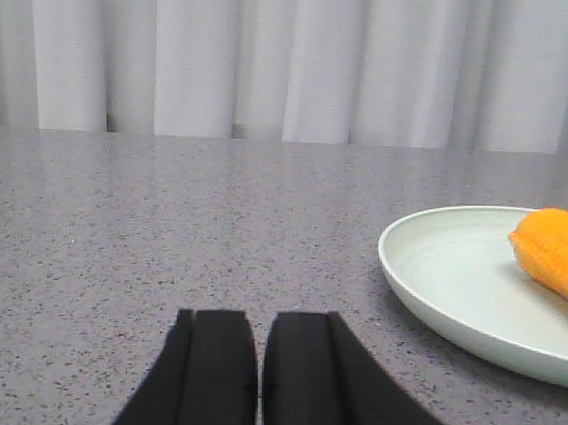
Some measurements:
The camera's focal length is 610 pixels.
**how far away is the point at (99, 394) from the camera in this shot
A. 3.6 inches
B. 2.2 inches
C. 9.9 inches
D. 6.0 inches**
C

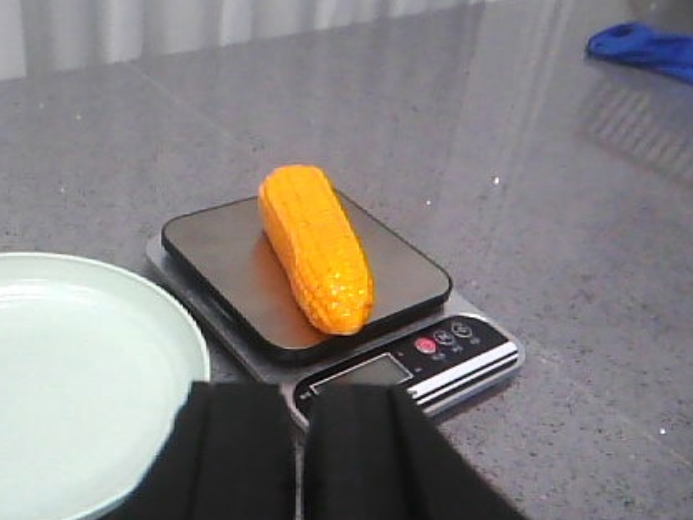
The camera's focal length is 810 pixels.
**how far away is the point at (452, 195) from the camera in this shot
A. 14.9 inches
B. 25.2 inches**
B

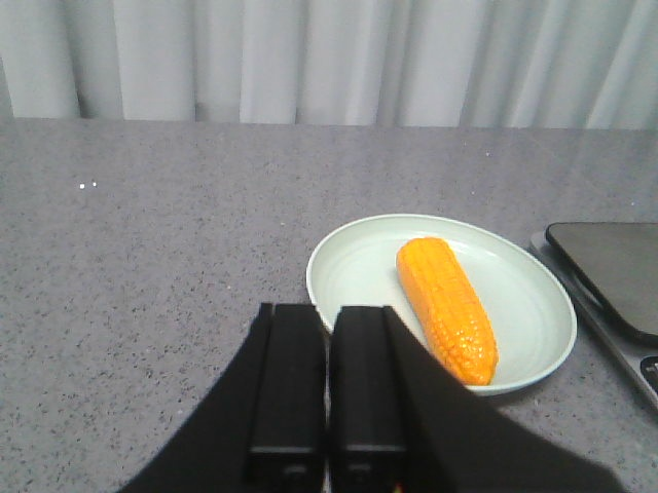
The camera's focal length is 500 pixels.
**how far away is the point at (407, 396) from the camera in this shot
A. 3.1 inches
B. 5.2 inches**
A

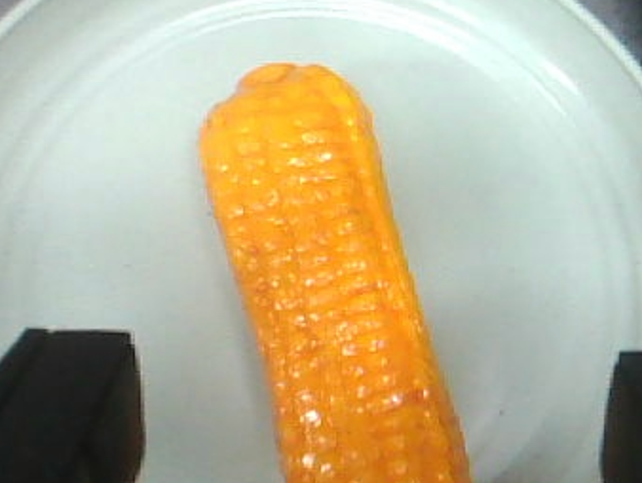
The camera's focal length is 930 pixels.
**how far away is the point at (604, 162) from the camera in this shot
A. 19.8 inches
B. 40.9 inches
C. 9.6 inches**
C

